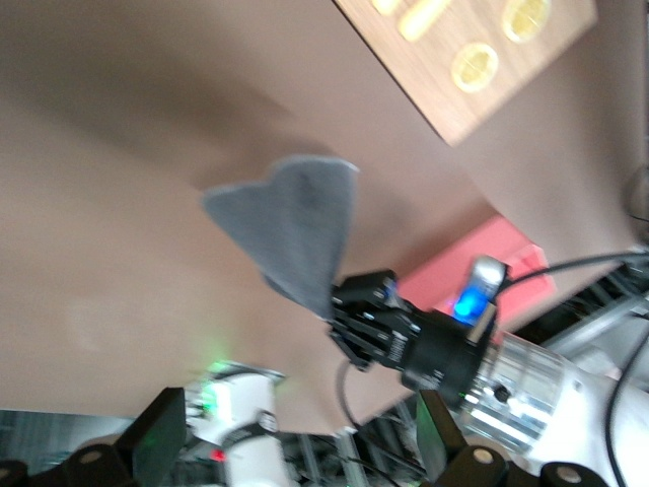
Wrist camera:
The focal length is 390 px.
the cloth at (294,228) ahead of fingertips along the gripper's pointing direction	9.4 in
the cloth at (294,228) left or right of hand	left
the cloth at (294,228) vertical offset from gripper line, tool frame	2.4 in up
